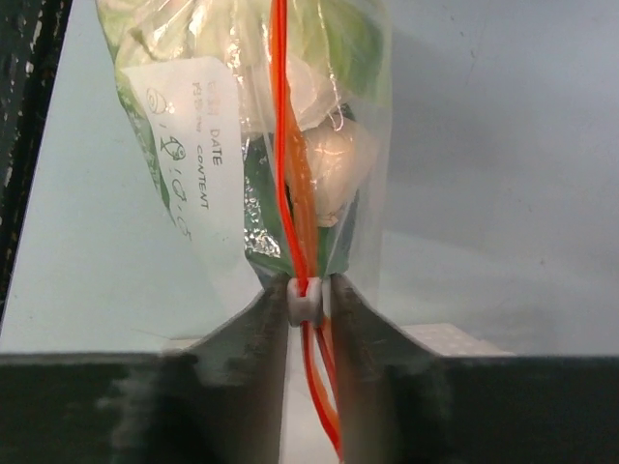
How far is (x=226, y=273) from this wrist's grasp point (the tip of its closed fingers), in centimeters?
3.8

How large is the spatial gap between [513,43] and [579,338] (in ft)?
1.03

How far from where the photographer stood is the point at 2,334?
0.32m

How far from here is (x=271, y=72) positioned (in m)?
0.14

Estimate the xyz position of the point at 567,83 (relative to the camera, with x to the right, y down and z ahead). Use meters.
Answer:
(0.240, -0.138, 0.383)

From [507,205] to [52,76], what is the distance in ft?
1.29

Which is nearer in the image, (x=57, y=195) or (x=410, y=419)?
(x=410, y=419)

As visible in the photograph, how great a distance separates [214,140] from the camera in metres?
0.15

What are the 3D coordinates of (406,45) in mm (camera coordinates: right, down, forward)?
(81, -155, 344)

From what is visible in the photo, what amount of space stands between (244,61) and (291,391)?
312 millimetres

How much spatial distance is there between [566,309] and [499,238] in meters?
0.12

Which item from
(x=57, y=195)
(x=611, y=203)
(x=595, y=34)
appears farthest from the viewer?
(x=611, y=203)

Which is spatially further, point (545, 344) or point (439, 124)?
point (545, 344)

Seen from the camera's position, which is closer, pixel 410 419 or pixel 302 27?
pixel 410 419

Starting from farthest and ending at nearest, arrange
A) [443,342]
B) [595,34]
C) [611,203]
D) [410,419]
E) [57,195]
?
[611,203]
[595,34]
[443,342]
[57,195]
[410,419]

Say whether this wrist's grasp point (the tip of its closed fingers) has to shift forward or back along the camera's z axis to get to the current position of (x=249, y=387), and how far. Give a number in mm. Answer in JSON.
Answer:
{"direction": "back", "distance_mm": 94}

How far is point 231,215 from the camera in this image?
15.7 cm

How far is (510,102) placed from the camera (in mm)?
374

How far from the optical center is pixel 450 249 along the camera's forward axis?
388 millimetres

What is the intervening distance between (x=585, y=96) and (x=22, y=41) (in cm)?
47.1

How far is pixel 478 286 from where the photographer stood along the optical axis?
1.322 ft

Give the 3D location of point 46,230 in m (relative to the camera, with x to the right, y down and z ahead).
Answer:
(-0.199, -0.001, 0.313)

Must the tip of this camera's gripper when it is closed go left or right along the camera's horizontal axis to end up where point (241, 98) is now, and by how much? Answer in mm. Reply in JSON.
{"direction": "left", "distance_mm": 24}

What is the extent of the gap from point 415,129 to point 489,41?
0.10 meters

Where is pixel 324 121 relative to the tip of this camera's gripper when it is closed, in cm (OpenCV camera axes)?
(0.5, -5.8, 0.2)

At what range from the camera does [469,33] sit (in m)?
0.35

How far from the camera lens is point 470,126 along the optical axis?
14.57 inches
